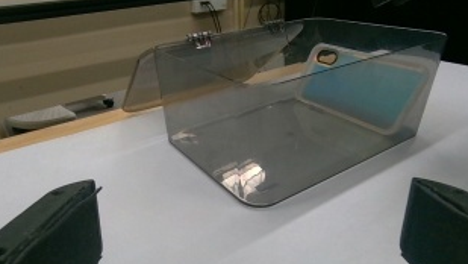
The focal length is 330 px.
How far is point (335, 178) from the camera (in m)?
0.285
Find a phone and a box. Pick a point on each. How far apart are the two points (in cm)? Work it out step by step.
Phone: at (361, 85), depth ≈ 24.7 cm
Box: at (294, 96), depth ≈ 21.4 cm
Difference in the image plane ≈ 6.0 cm
Depth difference = 24.7 − 21.4 = 3.3 cm
Total distance = √(difference in the image plane² + depth difference²) = √(6.0² + 3.3²) = 6.8 cm
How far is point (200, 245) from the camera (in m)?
0.227
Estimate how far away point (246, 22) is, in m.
1.578
